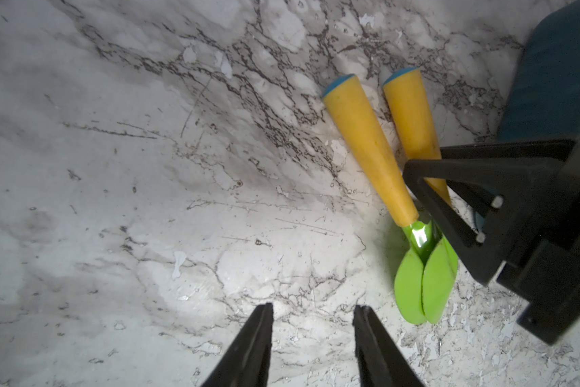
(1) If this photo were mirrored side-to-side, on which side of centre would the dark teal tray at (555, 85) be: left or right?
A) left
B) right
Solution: A) left
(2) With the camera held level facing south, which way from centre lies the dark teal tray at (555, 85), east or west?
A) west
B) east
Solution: A) west
